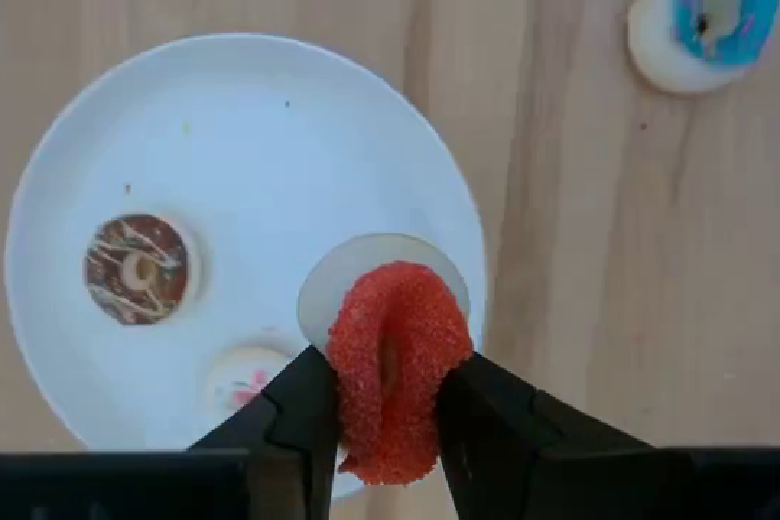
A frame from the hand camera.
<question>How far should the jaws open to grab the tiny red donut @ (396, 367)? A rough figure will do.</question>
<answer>0.02 meters</answer>
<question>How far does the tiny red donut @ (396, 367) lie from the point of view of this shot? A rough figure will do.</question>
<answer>0.09 meters</answer>
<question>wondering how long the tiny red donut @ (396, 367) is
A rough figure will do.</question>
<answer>0.05 meters</answer>
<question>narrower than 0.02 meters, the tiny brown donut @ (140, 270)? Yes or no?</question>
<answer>no</answer>
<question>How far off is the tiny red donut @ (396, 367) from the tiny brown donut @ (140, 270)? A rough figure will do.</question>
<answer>0.14 meters</answer>
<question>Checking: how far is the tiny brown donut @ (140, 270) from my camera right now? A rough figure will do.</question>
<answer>0.19 meters</answer>
